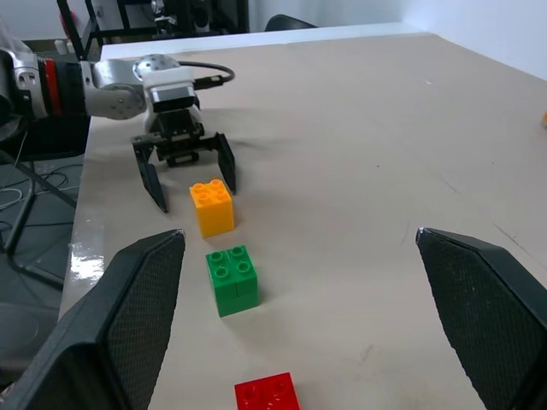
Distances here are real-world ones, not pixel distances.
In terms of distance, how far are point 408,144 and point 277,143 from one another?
0.547ft

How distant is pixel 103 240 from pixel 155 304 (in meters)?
0.25

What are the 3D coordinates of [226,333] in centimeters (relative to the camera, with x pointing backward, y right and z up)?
(-23.1, -3.0, -8.8)

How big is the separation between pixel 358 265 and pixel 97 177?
29.0 cm

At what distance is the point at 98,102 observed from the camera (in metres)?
0.35

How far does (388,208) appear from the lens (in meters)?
0.33

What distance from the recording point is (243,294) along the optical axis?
23.1cm

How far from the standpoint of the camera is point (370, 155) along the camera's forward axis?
40.9cm

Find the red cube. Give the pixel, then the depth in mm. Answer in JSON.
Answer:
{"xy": [267, 395], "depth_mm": 169}

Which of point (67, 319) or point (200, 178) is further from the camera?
point (200, 178)

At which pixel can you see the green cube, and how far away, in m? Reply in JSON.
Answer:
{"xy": [232, 278], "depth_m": 0.222}

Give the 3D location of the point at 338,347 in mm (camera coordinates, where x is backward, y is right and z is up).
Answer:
(-222, 45, -94)

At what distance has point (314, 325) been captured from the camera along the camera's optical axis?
0.771ft

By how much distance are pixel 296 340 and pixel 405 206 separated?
185mm

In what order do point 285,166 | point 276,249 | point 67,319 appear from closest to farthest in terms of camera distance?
point 67,319 < point 276,249 < point 285,166

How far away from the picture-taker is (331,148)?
417mm

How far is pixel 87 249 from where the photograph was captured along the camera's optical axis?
0.954 feet

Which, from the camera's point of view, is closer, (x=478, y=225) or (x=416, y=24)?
(x=478, y=225)

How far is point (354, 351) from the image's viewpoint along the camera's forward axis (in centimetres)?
21.9
